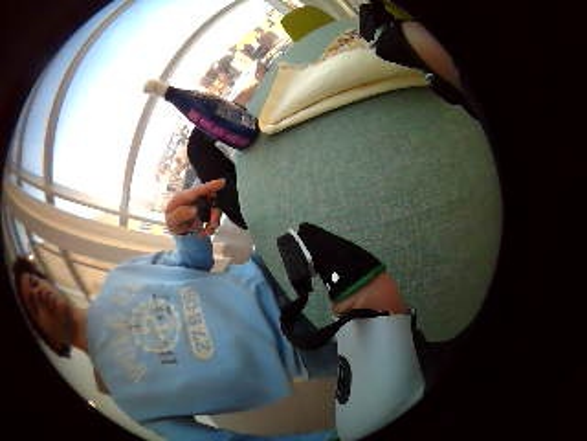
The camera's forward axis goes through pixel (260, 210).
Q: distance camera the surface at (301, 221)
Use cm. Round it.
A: 19
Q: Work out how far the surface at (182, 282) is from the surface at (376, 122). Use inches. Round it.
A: 19
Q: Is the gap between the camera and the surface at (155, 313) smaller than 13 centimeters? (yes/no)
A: No
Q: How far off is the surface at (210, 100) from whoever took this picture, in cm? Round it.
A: 24
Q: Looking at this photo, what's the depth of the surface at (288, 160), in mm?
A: 234
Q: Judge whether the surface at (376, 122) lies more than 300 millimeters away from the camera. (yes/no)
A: No
